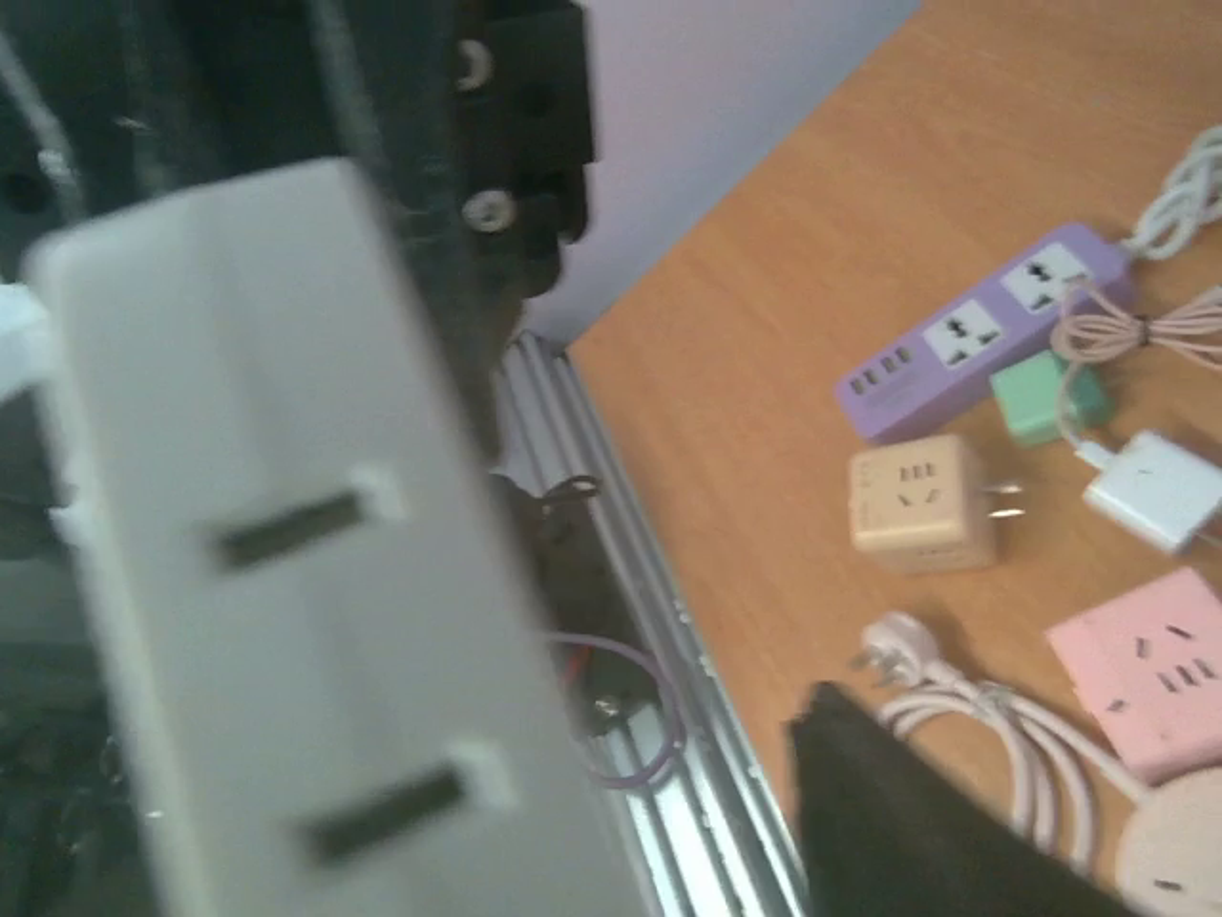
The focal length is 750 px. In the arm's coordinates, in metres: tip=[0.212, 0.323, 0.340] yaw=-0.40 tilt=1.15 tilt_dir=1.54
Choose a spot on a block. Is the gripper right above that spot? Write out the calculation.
Block: at (306, 554)
Going straight down, the gripper lands at: (1105, 867)
Gap right in the picture ≈ 0.033 m, ignoring height (the point only appears left of the landing spot because of the viewpoint)
Gap up in the picture ≈ -0.009 m, ignoring height (the point only appears above the landing spot because of the viewpoint)
Picture right, in the arm's axes = (cos(yaw), sin(yaw)) = (cos(-0.40), sin(-0.40)) = (0.921, -0.389)
Picture up, in the arm's axes = (-sin(yaw), cos(yaw)) = (0.389, 0.921)
Move = gap right · picture right + gap up · picture up = 0.033 · (0.921, -0.389) + (-0.009) · (0.389, 0.921) = (0.027, -0.021) m
New position = tip + move = (0.212, 0.323) + (0.027, -0.021) = (0.239, 0.302) m
Distance to move = √(0.027² + (-0.021)²) = 0.034 m
Lined up (within 0.02 m)? 0.034 ≥ 0.02, so no
